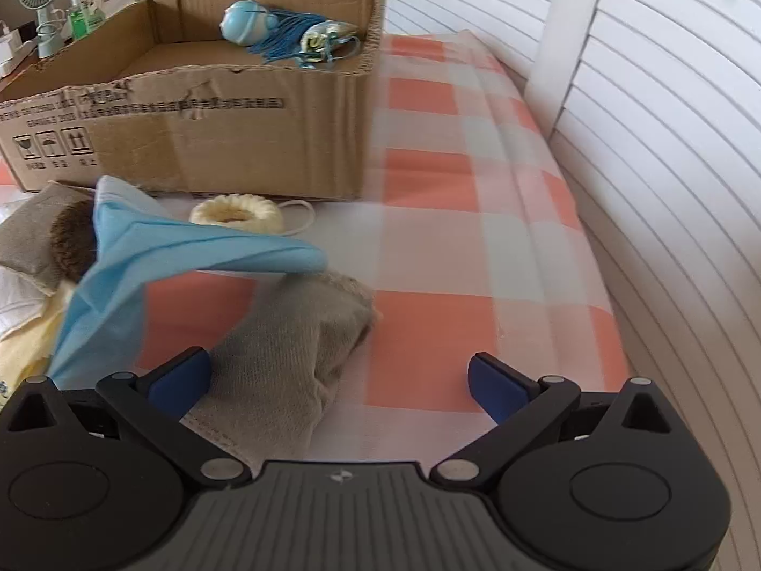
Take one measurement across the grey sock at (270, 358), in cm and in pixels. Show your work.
Real size ≈ 4.5 cm
Endpoints: (227, 337), (335, 391)
Size in pixels = √((335 − 227)² + (391 − 337)²) = 121 px
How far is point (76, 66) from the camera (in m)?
0.244
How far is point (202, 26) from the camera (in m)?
0.346
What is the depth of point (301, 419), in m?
0.130
